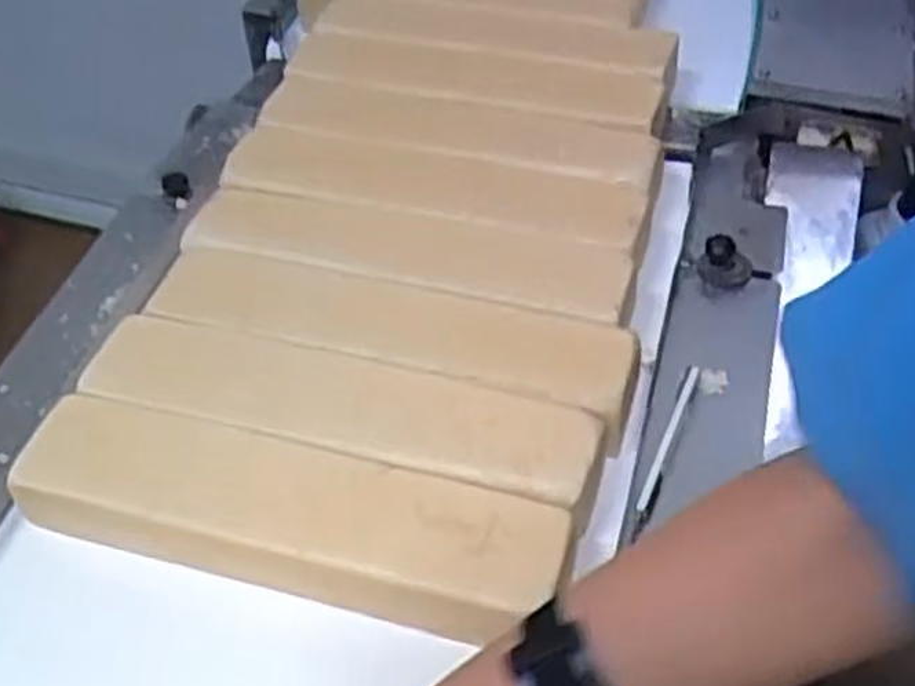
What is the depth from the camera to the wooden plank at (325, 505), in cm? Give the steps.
Edges: (22, 450), (559, 585)
True size parallel to the image plane ~ 34.9 cm
Size in the image = sqrt((559 - 22)**2 + (585 - 450)**2) = 554 px
Focal length ~ 1020 px
Depth = focal length * true size / size in the image = 1020 * 34.9 / 554 = 64.3 cm
